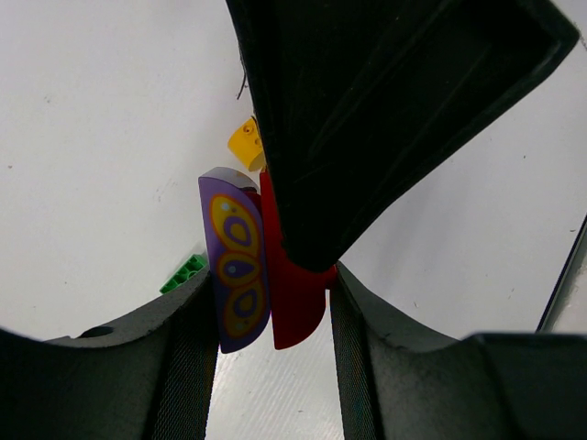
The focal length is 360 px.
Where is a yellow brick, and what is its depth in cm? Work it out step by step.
Position in the image: (245, 144)
Endpoints: (240, 127), (251, 171)
Apparent size = √((251 − 240)² + (171 − 127)²) = 45 px
True size ≈ 4.3 cm
Distance = focal length × true size ÷ apparent size = 360 × 4.3 ÷ 45 = 34.4 cm
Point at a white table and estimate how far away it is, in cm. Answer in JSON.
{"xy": [102, 137], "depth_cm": 37.7}
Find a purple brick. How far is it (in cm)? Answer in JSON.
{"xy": [237, 265], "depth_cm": 11.8}
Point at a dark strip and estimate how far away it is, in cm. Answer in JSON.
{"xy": [562, 275], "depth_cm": 33.7}
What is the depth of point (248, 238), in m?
0.117
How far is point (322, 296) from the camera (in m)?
0.127
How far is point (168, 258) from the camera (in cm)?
36.0
